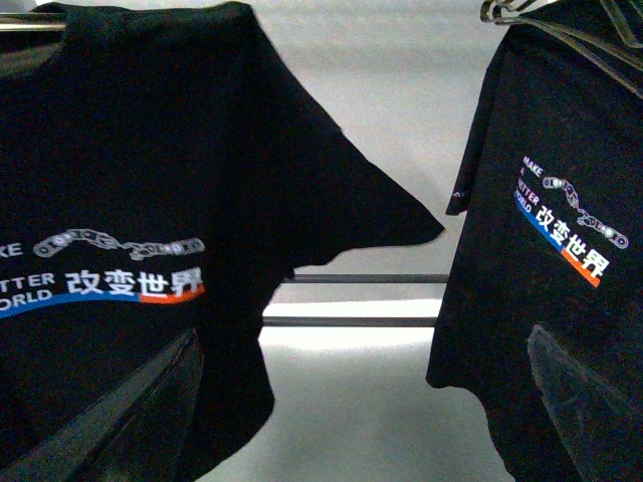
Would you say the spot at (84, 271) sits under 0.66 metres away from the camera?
Yes.
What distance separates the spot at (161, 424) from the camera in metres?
0.080 metres.
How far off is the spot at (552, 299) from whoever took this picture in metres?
0.576 metres.
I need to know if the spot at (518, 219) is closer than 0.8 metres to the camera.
Yes.
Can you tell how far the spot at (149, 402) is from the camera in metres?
0.075 metres.
